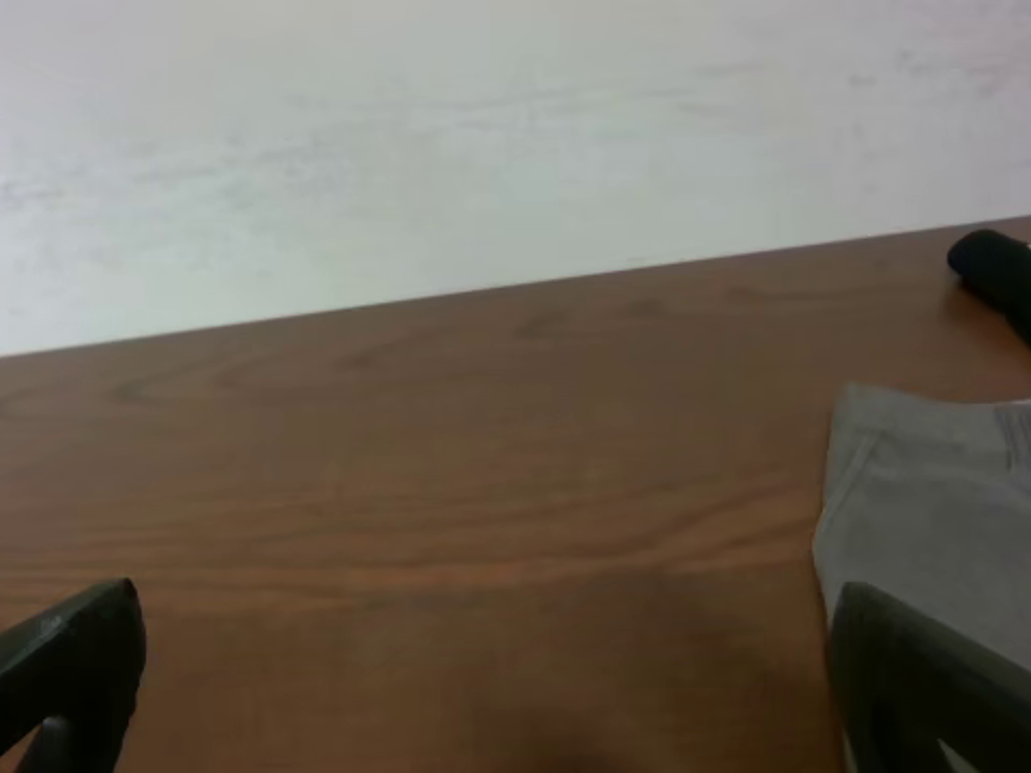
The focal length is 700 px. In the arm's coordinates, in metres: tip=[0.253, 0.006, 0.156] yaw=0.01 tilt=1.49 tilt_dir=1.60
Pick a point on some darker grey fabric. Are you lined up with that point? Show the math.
Darker grey fabric: at (1002, 512)
Spot straight below the gripper: below the picture
Error right in the picture ≈ 0.198 m
Error up in the picture ≈ 0.173 m
Picture right, in the arm's axes = (cos(yaw), sin(yaw)) = (cos(0.01), sin(0.01)) = (1.000, 0.010)
Picture up, in the arm's axes = (-sin(yaw), cos(yaw)) = (-0.010, 1.000)
Move = error right × picture right + error up × picture up = 0.198 × (1.000, 0.010) + 0.173 × (-0.010, 1.000) = (0.196, 0.175) m
New position = tip + move = (0.253, 0.006) + (0.196, 0.175) = (0.449, 0.181) m
Length of the move = √(0.196² + 0.175²) = 0.263 m
Lined up (within 0.02 m)? 0.263 ≥ 0.02, so no
